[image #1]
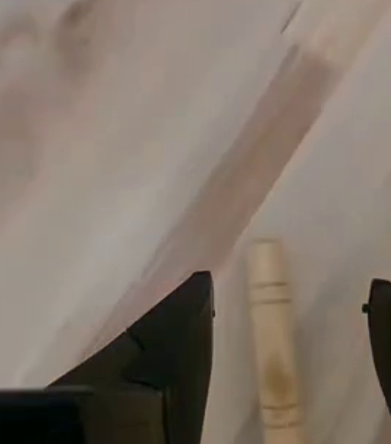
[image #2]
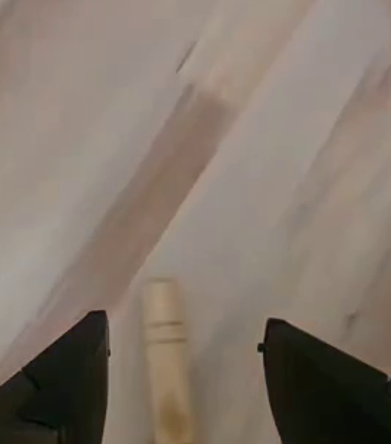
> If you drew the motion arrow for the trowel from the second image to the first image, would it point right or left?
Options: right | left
right
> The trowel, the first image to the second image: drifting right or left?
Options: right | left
left
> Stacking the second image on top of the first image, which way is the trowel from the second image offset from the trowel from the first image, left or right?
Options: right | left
left
